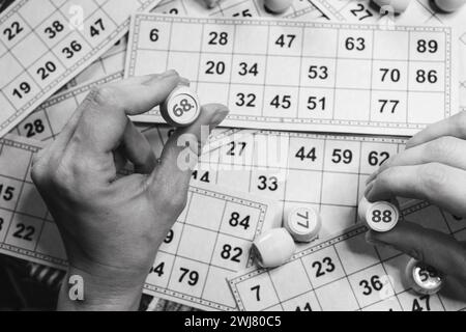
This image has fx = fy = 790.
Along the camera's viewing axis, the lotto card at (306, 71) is 49.6 centimeters out.
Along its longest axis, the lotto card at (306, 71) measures 20.6 centimeters.
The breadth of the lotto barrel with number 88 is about 1.7 centimeters.
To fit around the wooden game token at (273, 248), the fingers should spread 2.1 centimeters.
